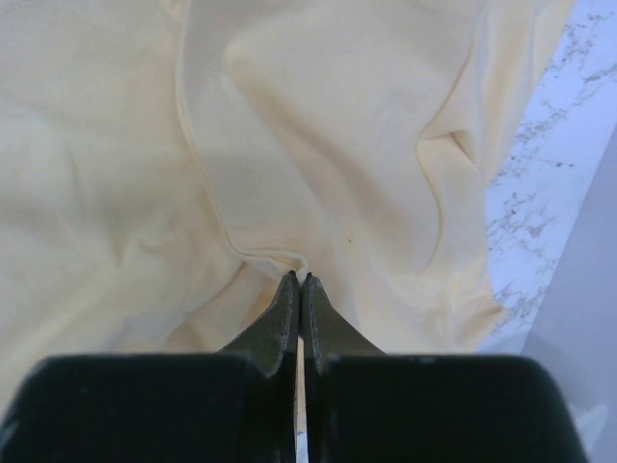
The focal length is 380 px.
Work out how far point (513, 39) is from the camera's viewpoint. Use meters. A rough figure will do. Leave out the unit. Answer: 0.21
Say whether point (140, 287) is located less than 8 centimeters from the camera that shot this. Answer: no
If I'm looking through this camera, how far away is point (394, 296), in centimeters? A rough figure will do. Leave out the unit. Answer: 24
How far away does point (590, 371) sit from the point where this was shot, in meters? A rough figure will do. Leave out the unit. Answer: 0.42
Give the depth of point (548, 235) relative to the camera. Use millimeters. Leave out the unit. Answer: 407
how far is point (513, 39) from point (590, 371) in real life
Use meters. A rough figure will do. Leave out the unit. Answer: 0.40
